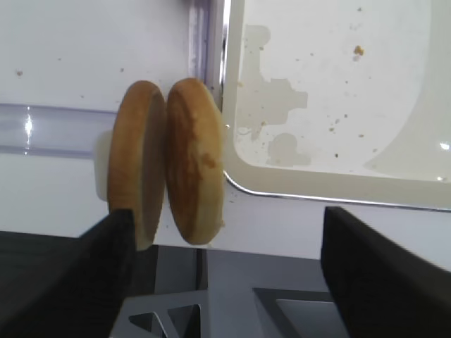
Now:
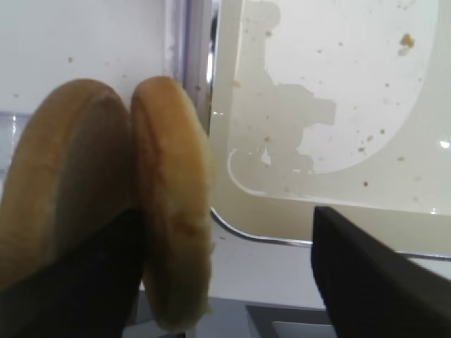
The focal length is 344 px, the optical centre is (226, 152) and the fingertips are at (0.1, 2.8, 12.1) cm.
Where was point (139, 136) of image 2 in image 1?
[176, 116]
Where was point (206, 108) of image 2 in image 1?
[219, 101]
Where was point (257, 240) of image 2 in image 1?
[258, 195]
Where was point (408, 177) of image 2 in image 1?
[367, 149]
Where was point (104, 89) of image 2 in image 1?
[156, 87]
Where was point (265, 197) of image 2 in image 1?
[262, 167]
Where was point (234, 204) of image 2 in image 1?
[240, 172]
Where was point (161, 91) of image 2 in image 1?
[191, 85]
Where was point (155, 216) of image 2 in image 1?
[189, 161]
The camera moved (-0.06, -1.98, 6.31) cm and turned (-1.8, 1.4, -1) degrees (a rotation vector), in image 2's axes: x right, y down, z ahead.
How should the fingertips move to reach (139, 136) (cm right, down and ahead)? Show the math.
Same point in image 1: (176, 116)
Lens distortion: small
Corrected for the turn = (176, 116) rotated by (1.8, -1.4, 1) degrees = (168, 104)
Shift in y = 104 - 136 = -32 px
Pixels from centre = 104 - 152 = -48 px
Depth = (focal length * move down - pixels from centre * move ahead) / shift = (344 * (-1.98) - (-48) * 6.31) / (-32) = (-681.12 - (-302.88)) / (-32) = -378.24 / (-32) = 11.8 cm
Right of the camera = (x - centre x) * depth / focal length = (139 - 226) * 11.8 / 344 = -3.0 cm
Down from the camera = (y - centre y) * depth / focal length = (136 - 152) * 11.8 / 344 = -0.5 cm
From the fingertips = (right, down, depth) - fingertips = (-3.0, -0.5, 11.8) - (0.1, 2.8, 12.1) = (-3.1, -3.3, -0.3) cm
If I closed now, would that point be between the fingertips? no
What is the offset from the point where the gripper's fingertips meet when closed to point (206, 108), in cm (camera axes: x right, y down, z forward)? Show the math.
Same point in image 1: (219, 101)
Lens distortion: small
Corrected for the turn = (219, 101) rotated by (1.8, -1.4, 1) degrees = (212, 90)
Shift in y = 90 - 108 = -18 px
Pixels from centre = 90 - 152 = -62 px
Depth = (focal length * move down - pixels from centre * move ahead) / shift = (344 * (-1.98) - (-62) * 6.31) / (-18) = (-681.12 - (-391.22)) / (-18) = -289.9 / (-18) = 16.1 cm
Right of the camera = (x - centre x) * depth / focal length = (206 - 226) * 16.1 / 344 = -0.9 cm
Down from the camera = (y - centre y) * depth / focal length = (108 - 152) * 16.1 / 344 = -2.1 cm
From the fingertips = (right, down, depth) - fingertips = (-0.9, -2.1, 16.1) - (0.1, 2.8, 12.1) = (-1.0, -4.9, 4.0) cm
If I closed now, would that point be between the fingertips? no
